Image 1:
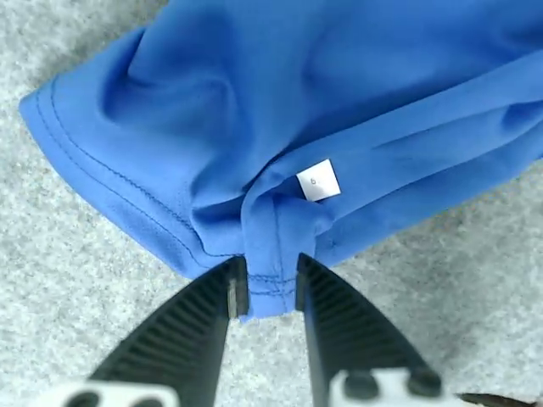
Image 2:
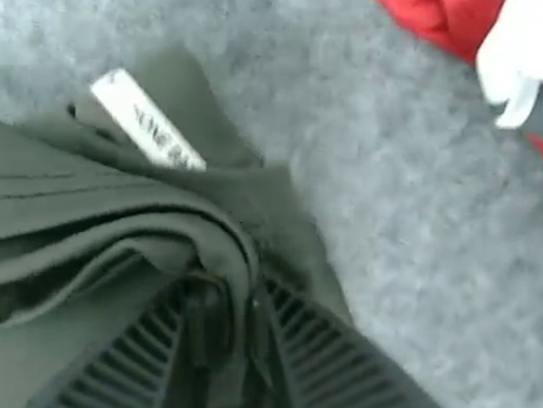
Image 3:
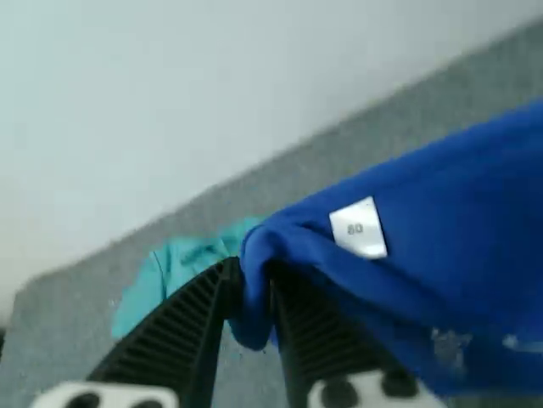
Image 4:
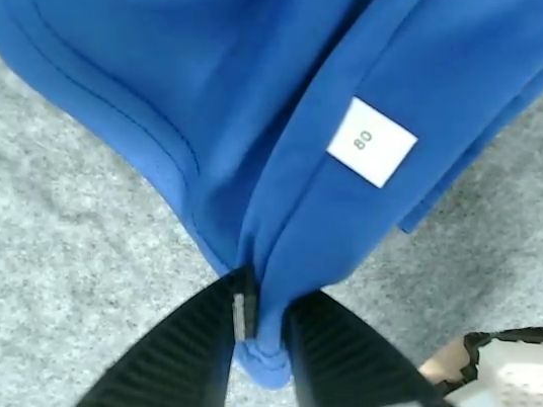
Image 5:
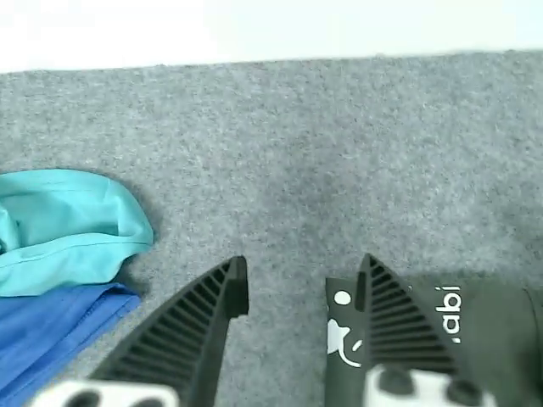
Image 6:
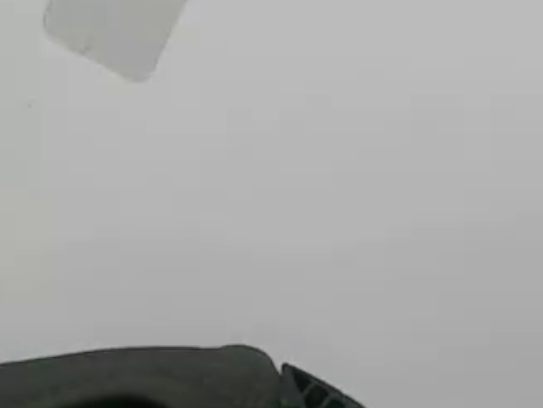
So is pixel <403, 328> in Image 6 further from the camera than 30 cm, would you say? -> yes
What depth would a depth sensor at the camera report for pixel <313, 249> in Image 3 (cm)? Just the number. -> 12.9
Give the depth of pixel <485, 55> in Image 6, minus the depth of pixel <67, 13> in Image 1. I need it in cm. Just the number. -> 25.5
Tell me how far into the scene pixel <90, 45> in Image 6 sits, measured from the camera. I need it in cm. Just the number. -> 37.8
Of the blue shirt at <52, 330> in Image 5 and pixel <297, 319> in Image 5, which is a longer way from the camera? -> pixel <297, 319> in Image 5
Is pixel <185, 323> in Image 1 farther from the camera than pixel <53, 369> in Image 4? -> no
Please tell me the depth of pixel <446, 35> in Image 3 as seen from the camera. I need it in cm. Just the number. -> 52.7
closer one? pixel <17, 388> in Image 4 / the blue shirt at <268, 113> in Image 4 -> blue shirt at <268, 113> in Image 4
